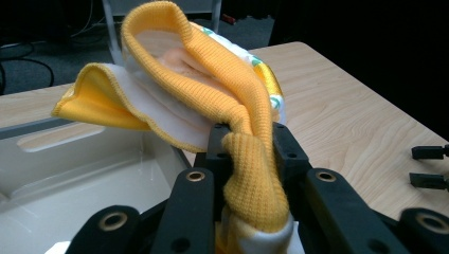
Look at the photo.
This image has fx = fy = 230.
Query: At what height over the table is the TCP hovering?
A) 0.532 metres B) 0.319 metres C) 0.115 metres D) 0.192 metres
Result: D
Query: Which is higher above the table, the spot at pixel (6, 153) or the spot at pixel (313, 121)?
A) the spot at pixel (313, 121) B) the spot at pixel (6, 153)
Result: B
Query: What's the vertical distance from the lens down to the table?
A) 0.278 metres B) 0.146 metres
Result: A
